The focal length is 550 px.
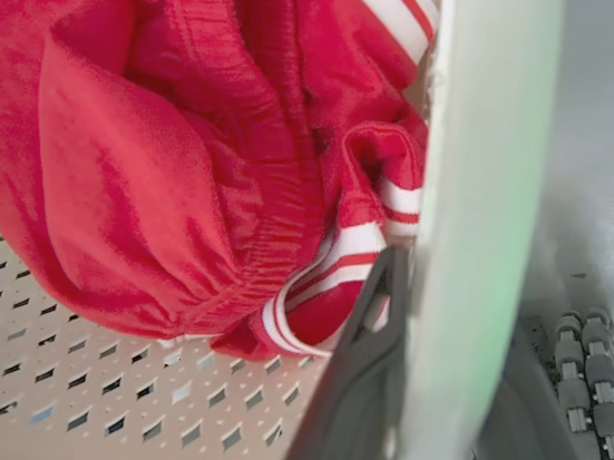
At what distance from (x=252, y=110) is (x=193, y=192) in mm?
32

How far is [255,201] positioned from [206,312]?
36 millimetres

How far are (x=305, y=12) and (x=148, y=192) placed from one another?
0.235ft

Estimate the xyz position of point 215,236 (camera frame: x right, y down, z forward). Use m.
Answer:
(-0.023, 0.002, 0.154)

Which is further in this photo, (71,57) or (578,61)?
(578,61)

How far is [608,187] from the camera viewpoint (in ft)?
1.35

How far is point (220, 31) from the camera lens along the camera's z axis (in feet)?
0.53

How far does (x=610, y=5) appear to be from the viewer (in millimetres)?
360

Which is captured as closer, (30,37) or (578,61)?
(30,37)

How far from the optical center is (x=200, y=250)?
0.516ft

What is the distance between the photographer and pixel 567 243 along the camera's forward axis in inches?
17.43

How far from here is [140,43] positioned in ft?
0.57

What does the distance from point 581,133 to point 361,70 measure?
30.7cm

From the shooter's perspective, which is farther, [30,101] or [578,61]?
[578,61]

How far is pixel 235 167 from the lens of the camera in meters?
0.16

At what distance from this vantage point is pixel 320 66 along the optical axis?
0.17m

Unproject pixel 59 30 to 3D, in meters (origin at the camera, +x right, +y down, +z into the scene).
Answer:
(-0.066, -0.054, 0.164)

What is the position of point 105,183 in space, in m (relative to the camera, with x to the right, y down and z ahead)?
(-0.054, -0.013, 0.164)

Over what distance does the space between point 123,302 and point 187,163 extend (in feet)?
0.16

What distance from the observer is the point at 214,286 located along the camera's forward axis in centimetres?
16.1

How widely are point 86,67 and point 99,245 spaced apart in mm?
48
